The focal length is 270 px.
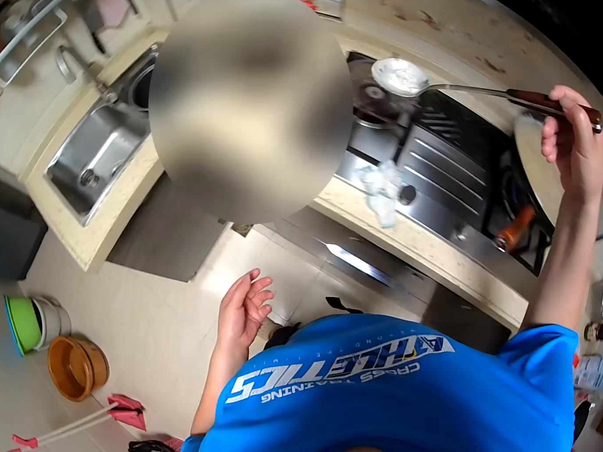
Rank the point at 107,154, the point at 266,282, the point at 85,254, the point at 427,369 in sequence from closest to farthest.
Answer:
the point at 427,369
the point at 266,282
the point at 85,254
the point at 107,154

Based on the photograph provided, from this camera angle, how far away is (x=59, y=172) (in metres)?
0.67

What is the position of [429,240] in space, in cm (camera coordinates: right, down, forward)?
(28.0, 2.9, 54.3)

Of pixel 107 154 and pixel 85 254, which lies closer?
pixel 85 254

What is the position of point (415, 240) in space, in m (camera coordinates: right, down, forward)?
(0.244, 0.029, 0.539)

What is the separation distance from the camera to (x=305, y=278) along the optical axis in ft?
4.24

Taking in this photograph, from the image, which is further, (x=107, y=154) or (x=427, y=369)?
(x=107, y=154)

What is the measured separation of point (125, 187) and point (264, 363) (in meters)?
0.56

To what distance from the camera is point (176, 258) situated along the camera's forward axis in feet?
3.30

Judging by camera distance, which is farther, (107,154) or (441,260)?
(107,154)

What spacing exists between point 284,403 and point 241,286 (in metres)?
0.22

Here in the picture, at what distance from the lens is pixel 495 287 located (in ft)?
1.68

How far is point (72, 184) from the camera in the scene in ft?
2.30

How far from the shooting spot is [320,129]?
69.1 centimetres

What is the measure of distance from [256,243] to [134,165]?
2.910 feet

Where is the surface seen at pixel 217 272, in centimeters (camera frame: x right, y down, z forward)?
(-42.4, 23.6, 131.3)

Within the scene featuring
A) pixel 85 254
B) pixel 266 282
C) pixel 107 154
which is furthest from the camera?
pixel 107 154

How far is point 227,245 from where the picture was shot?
1.34 m

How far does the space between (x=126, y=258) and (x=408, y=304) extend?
4.177ft

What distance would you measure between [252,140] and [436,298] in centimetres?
109.8

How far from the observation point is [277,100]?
65.0 cm

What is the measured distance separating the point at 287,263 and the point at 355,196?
2.923ft

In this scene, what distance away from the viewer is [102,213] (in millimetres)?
550
